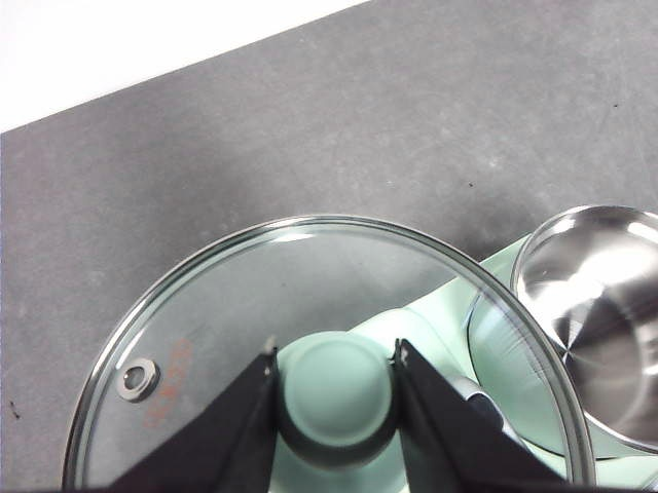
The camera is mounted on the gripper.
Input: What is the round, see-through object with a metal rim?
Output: It is a glass lid.
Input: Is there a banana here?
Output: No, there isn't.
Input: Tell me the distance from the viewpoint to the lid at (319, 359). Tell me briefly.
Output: Maybe 0.111 m.
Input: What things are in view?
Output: A glass lid with a pale green knob, a shiny metal bowl-like object, some pale green items, a dark gray surface and black gripper fingers are in view.
